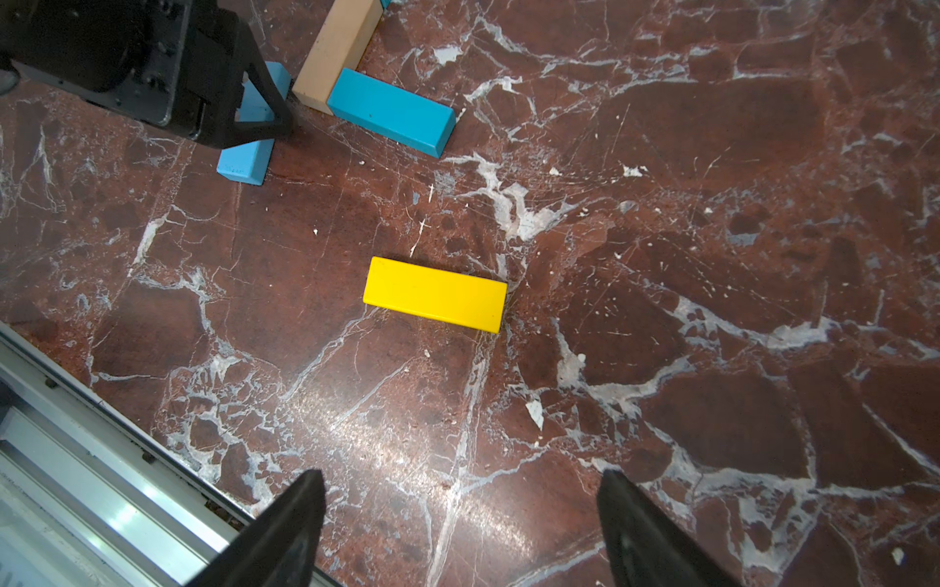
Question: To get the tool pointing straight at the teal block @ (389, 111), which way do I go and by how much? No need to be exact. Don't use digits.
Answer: five centimetres to the left, nine centimetres up

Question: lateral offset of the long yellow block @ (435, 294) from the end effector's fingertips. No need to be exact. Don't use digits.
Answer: two centimetres to the left

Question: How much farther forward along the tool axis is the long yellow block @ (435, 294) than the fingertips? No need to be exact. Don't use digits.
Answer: thirteen centimetres

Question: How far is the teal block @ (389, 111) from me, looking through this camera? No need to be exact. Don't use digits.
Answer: twenty-three centimetres

